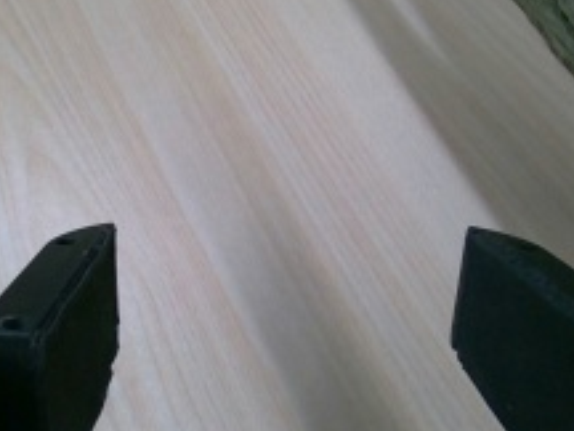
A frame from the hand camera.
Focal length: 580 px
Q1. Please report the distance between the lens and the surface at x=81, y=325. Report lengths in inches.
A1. 3.1 in

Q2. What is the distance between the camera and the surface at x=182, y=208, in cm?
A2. 17.7 cm

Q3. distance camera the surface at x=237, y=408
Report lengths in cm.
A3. 15.8 cm

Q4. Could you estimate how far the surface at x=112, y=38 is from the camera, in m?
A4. 0.199 m

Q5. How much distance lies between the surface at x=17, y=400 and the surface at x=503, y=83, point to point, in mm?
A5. 163 mm

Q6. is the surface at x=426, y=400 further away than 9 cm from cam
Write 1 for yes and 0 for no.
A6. 1

